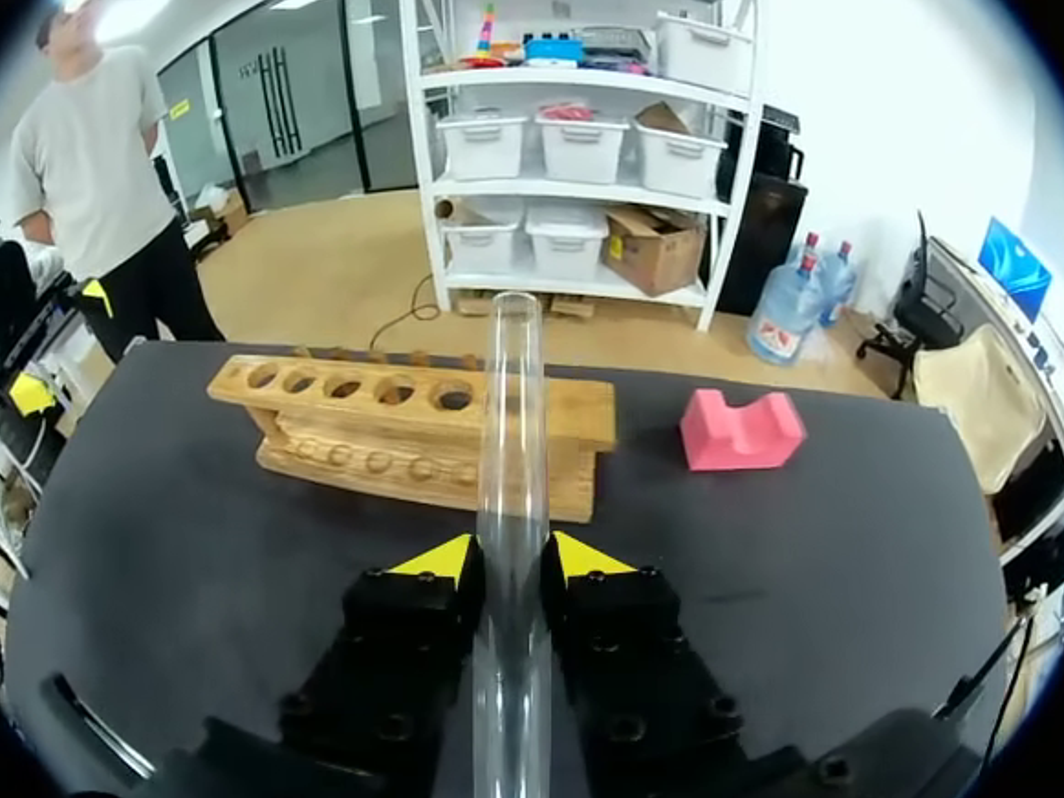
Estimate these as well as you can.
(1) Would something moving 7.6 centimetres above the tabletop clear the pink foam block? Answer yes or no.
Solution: Yes
